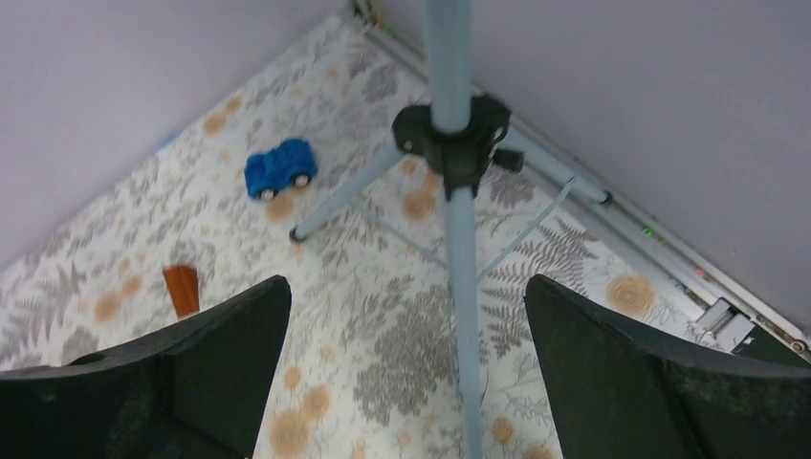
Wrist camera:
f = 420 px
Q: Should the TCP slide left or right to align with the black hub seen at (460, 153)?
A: Right
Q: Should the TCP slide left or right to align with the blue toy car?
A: Left
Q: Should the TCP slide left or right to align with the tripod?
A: Right
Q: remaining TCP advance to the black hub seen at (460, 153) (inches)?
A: About 3.3 in
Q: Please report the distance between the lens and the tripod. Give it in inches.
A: About 8.4 in
